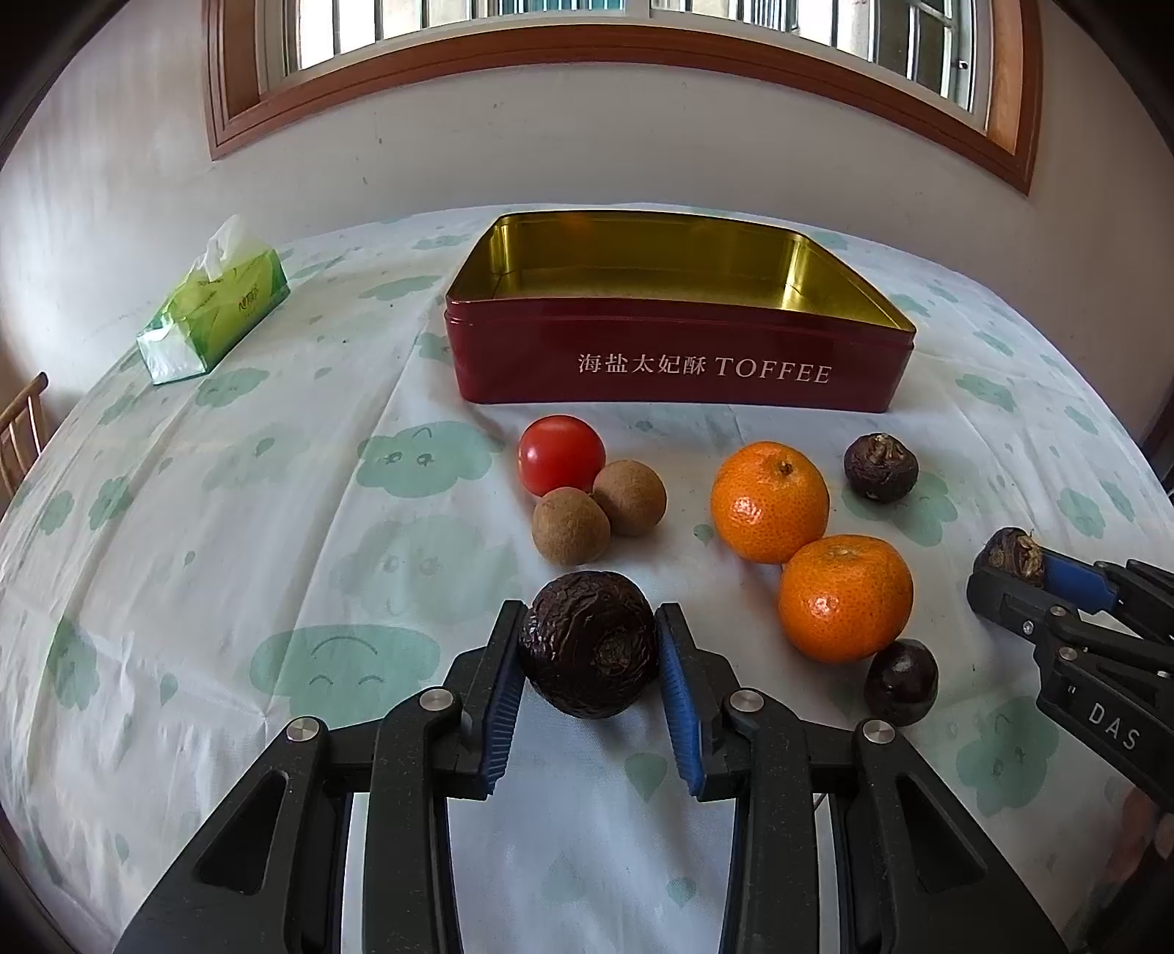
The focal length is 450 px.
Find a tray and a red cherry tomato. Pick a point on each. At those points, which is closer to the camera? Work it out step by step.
Tray: pixel (564, 306), depth ≈ 17.1 cm
Red cherry tomato: pixel (560, 452), depth ≈ 15.0 cm
Depths: 15.0 < 17.1
Closer to the camera: red cherry tomato
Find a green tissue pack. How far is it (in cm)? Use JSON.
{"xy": [234, 282], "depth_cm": 25.9}
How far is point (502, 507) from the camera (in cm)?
16.3
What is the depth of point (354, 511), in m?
0.161
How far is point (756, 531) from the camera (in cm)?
13.3
